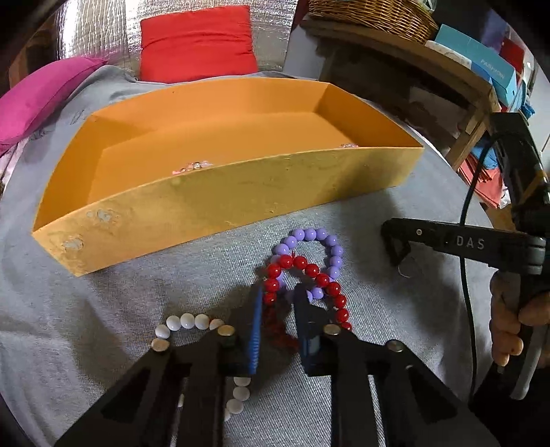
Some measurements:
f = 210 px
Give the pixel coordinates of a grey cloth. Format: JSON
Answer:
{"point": [102, 303]}
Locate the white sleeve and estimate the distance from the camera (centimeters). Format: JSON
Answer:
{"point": null, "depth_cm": null}
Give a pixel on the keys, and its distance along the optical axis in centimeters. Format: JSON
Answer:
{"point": null, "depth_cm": null}
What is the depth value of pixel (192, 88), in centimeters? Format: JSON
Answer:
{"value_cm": 20.5}
